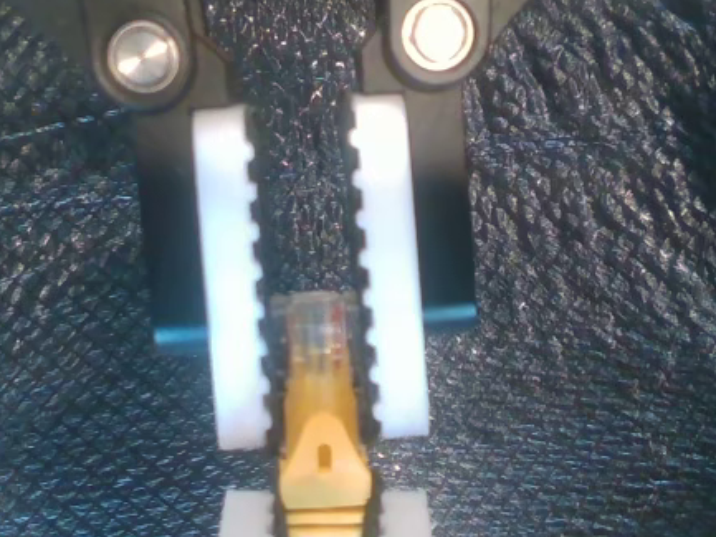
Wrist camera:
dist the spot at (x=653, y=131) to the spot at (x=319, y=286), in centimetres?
Approximately 17.4 centimetres
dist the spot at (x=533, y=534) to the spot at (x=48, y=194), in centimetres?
Approximately 26.2 centimetres
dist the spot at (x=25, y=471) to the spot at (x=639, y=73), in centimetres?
Approximately 33.3 centimetres
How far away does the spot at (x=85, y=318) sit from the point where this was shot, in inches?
Approximately 17.5 inches
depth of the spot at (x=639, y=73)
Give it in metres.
Approximately 0.484 metres
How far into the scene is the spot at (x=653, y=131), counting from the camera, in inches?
Approximately 18.9 inches
